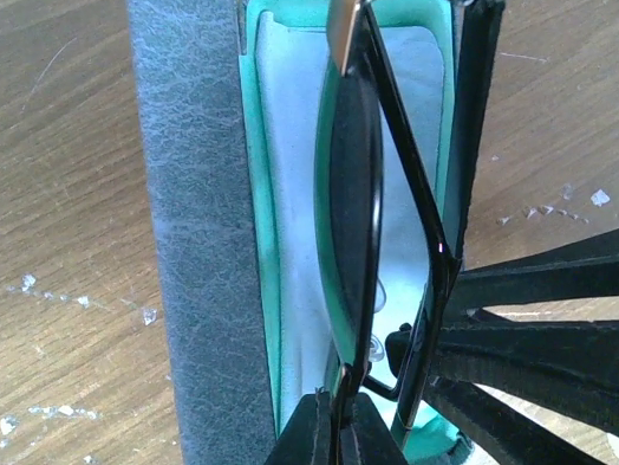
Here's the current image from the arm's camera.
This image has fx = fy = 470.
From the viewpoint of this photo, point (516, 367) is 88mm away.
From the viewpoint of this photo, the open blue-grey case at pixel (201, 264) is 78mm away.
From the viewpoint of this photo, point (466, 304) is 129mm away.
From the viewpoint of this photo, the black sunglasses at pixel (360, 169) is 86mm away.
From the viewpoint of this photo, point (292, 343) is 156mm away.
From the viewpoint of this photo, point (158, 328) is 160mm away.
